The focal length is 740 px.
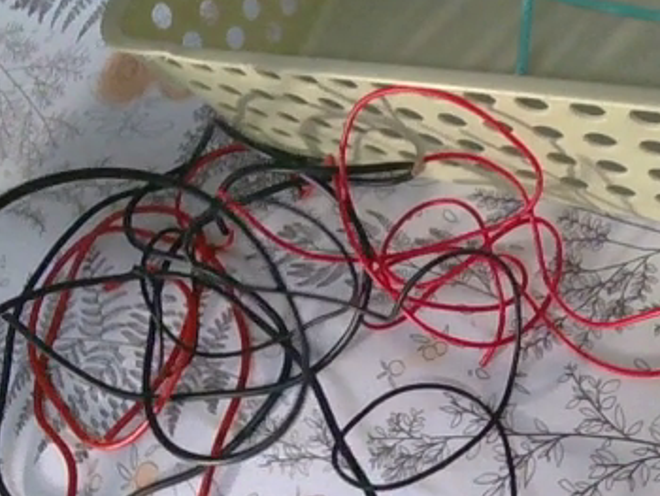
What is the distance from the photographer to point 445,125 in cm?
21.6

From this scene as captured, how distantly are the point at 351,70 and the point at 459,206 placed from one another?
0.08 meters

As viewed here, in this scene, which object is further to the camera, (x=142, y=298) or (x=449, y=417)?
(x=142, y=298)

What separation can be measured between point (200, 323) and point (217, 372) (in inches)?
0.93

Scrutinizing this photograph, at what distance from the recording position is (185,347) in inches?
11.62

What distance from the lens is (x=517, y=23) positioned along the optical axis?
0.917 ft

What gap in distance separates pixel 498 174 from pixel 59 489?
0.21m

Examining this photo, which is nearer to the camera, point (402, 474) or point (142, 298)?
point (402, 474)

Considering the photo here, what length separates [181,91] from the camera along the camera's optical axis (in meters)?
0.36

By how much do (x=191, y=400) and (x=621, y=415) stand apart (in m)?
0.16

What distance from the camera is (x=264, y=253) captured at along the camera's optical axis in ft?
0.96

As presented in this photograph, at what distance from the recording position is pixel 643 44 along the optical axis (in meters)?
0.25

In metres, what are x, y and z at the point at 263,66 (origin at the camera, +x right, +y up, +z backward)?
(-0.019, 0.052, -0.217)

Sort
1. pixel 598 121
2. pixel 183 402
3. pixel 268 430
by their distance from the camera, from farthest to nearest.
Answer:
1. pixel 183 402
2. pixel 268 430
3. pixel 598 121

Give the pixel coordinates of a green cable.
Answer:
[634, 8]

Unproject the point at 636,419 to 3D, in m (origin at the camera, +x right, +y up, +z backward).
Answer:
(0.089, -0.050, -0.204)

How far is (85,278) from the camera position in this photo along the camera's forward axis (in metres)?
0.34

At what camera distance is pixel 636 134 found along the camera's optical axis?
0.570 ft
